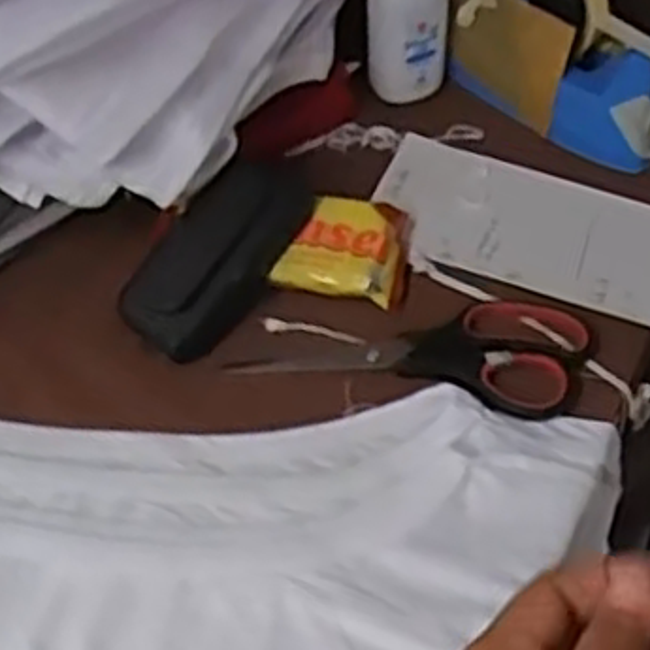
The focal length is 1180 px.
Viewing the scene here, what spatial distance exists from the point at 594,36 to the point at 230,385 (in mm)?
283

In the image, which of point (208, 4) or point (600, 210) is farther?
point (600, 210)

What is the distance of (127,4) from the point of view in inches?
20.94

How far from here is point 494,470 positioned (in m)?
0.547

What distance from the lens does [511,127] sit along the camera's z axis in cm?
68.5

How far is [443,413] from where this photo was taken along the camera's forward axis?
56.2 centimetres

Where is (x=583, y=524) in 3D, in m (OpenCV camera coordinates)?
(0.121, 0.093, 0.546)

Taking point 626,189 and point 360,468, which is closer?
point 360,468

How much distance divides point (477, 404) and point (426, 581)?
0.091 metres

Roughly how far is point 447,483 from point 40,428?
0.192m

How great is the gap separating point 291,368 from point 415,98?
0.196 m

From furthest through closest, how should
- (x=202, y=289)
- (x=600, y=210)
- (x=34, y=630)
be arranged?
(x=600, y=210) > (x=202, y=289) > (x=34, y=630)

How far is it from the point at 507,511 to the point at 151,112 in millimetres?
250

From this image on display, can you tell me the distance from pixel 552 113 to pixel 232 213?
0.206 meters

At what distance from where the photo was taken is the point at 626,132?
0.650 metres

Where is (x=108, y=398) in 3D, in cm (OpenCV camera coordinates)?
(-10.1, 3.5, 57.8)

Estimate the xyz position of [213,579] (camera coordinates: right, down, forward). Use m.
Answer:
(-0.047, 0.110, 0.525)

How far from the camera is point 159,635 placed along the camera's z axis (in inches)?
20.21

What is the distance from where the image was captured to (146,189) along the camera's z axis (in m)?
0.587

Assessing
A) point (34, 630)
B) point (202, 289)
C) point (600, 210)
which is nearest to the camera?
point (34, 630)

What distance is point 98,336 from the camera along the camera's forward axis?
599 mm

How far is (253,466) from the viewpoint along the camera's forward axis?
1.844 ft
